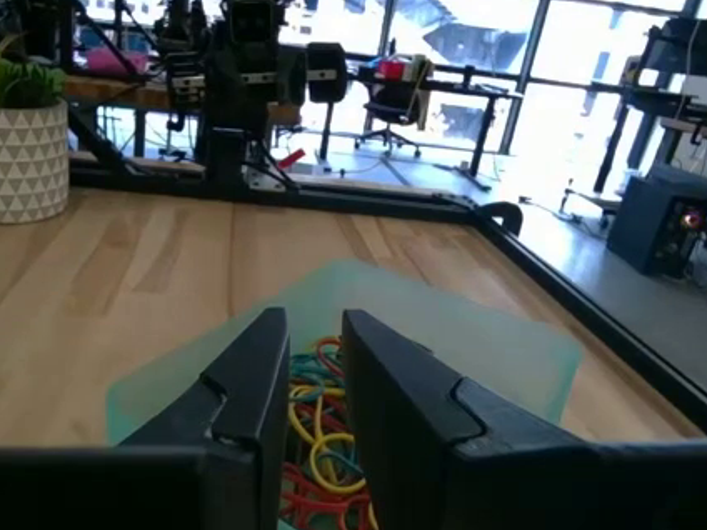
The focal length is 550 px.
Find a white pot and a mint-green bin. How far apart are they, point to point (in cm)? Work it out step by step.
White pot: pixel (5, 175), depth: about 56.1 cm
Mint-green bin: pixel (502, 349), depth: about 39.0 cm
Gap in the image plane: about 46.6 cm
Depth gap = 56.1 - 39.0 = 17.1 cm
Straight-line distance = sqrt(gap in the image plane^2 + depth gap^2) = sqrt(46.6^2 + 17.1^2) = 49.6 cm
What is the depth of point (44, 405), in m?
0.335
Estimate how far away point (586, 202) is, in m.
4.048
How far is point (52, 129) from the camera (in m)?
0.582
